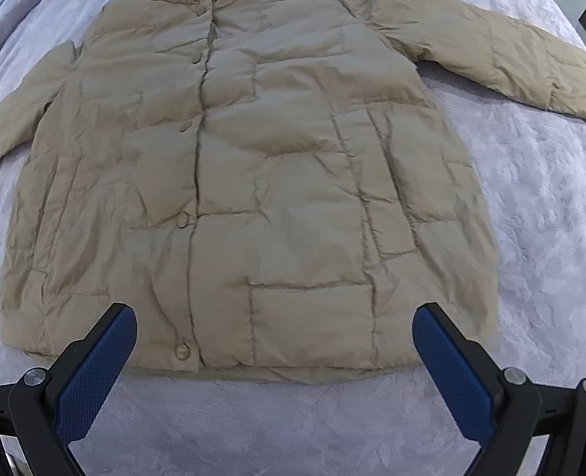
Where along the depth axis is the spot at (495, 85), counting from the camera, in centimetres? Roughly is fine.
30

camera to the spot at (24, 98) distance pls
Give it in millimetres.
360

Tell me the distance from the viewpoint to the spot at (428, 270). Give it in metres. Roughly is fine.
0.26

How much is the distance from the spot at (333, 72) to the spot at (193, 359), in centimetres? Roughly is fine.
30

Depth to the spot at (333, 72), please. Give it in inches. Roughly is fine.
12

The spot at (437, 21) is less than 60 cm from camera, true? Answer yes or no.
yes

